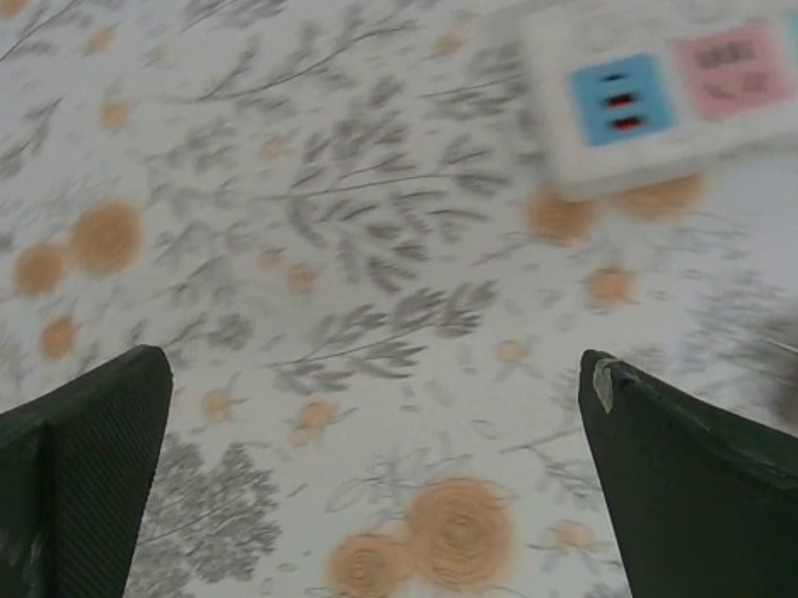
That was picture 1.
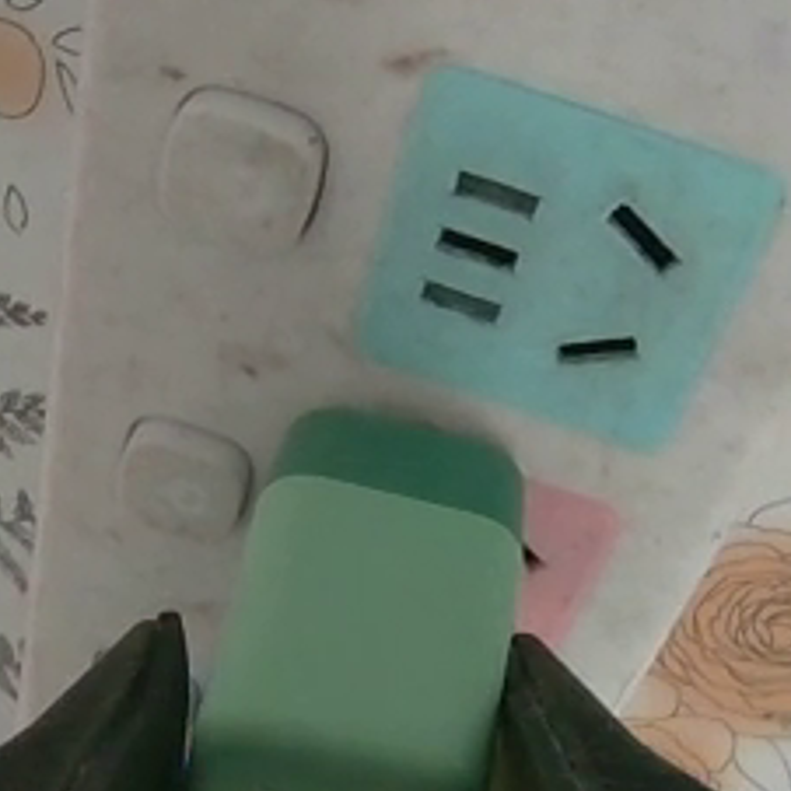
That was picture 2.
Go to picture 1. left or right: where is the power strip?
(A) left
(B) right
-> B
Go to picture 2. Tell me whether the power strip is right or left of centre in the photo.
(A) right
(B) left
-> A
